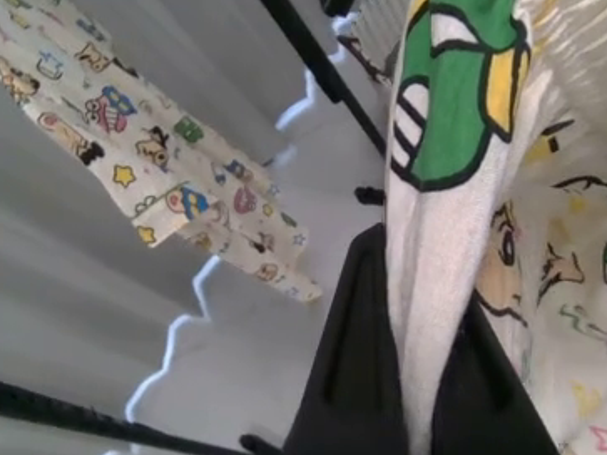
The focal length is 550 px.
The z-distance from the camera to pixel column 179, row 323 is 1.6 m.
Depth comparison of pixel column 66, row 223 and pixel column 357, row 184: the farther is pixel column 357, row 184.
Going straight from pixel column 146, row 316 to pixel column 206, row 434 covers 0.4 m.
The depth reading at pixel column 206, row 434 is 1.4 m.
